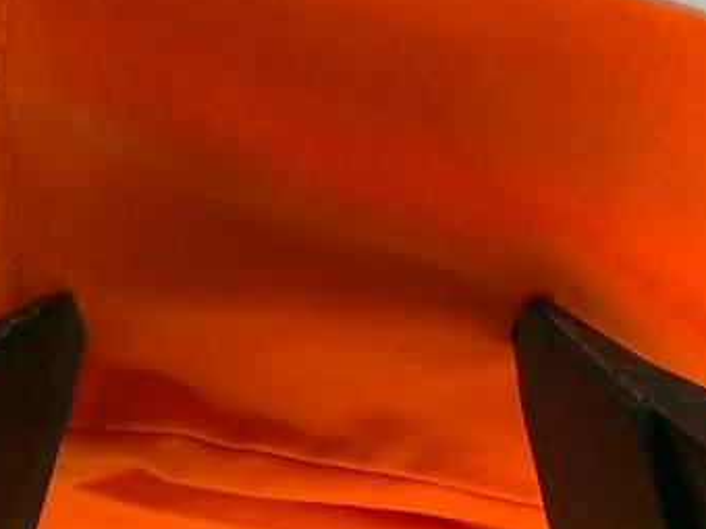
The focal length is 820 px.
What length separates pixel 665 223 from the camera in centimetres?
13.6

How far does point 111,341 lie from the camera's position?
14.9cm

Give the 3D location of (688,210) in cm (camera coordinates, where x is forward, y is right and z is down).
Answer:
(13.5, 5.5, -0.9)

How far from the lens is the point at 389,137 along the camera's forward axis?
0.409 ft

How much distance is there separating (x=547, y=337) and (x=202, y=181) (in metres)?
0.060

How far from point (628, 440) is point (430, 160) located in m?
0.051

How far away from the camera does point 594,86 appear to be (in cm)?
12.3

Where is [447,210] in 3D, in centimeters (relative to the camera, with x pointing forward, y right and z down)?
(13.2, 1.5, -0.9)

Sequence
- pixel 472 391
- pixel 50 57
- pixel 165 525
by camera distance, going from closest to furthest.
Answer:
1. pixel 50 57
2. pixel 472 391
3. pixel 165 525

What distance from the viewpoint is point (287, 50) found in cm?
11.7

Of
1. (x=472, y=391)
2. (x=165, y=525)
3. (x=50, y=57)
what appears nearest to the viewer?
(x=50, y=57)

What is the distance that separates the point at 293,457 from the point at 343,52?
3.30 inches

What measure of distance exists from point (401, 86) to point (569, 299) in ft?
0.164

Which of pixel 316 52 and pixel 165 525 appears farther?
pixel 165 525

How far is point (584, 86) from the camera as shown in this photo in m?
0.123

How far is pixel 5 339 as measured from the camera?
0.391 ft

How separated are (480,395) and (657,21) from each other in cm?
7.4

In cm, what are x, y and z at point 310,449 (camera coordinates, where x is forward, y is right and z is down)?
(16.3, -0.9, 3.6)

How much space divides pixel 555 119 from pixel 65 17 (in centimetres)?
7.4

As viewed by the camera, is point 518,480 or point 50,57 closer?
point 50,57

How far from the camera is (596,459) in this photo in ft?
0.357

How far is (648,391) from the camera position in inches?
3.95

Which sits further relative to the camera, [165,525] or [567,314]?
[165,525]
